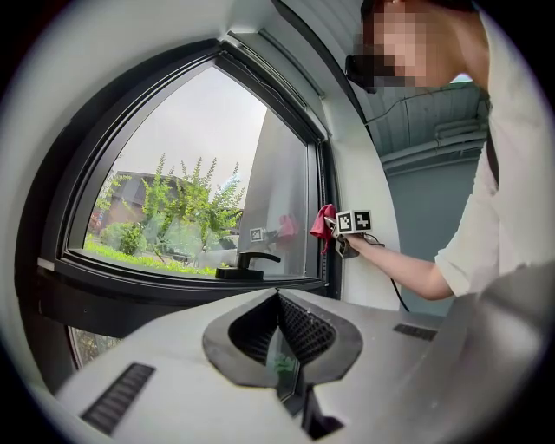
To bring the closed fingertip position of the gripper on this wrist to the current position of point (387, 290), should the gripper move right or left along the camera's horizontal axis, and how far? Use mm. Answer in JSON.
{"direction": "right", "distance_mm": 389}

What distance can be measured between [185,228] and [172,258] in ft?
0.25

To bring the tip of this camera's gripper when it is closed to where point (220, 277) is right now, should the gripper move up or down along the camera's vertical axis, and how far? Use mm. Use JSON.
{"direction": "down", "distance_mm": 53}

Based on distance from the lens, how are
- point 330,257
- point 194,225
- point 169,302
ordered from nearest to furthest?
point 169,302 < point 194,225 < point 330,257

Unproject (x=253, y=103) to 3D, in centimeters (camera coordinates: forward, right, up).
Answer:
(46.0, -9.8, 53.6)

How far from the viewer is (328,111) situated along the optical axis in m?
0.76

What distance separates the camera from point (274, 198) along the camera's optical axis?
527mm

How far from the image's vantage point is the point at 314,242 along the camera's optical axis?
1.721ft

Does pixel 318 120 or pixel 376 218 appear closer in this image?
pixel 376 218

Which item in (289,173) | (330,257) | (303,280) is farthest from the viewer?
(289,173)

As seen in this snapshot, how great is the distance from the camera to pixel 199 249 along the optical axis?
289 millimetres

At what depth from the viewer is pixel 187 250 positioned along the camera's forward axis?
0.27 m

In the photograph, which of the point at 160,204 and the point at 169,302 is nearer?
the point at 169,302

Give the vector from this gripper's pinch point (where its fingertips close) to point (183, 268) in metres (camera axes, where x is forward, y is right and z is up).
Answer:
(0.142, -0.217, -0.050)

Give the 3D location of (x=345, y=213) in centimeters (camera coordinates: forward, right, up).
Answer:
(34.8, 20.0, 2.7)

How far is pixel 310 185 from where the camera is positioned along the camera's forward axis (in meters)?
0.62

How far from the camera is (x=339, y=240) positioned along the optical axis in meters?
0.40

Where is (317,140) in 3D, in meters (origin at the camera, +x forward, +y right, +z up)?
(0.658, 0.242, 0.478)

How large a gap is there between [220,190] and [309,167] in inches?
19.55

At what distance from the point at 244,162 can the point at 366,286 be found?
636 millimetres

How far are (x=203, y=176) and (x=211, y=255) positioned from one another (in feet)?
0.69

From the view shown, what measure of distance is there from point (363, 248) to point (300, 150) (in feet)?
2.11

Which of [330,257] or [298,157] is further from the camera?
[298,157]

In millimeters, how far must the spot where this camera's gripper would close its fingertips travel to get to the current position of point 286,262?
490

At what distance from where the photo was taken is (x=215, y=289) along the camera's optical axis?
194mm

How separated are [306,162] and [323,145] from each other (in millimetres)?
158

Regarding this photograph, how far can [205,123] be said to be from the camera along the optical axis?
0.31 meters
